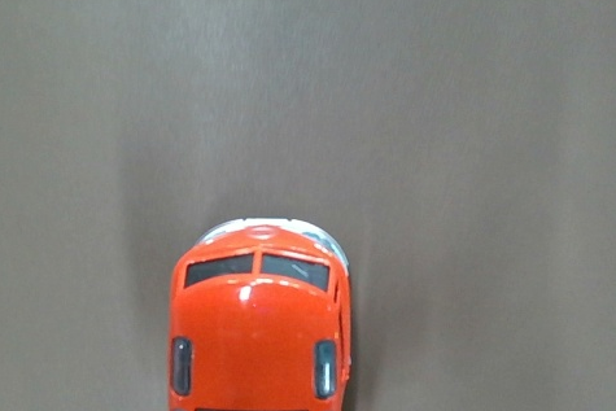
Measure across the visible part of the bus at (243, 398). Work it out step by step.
Real span ≈ 4.0 cm
Edges: (169, 398), (341, 398)
Apparent span = 341 − 169 = 172 px
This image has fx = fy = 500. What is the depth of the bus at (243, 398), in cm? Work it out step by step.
Depth = focal length × real span / apparent span = 500 × 4.0 / 172 = 11.6 cm
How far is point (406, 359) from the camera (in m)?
0.162
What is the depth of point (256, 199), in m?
0.156
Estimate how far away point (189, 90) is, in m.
0.152
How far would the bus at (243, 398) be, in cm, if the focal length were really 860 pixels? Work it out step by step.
Depth = focal length × real span / apparent span = 860 × 4.0 / 172 = 20.0 cm
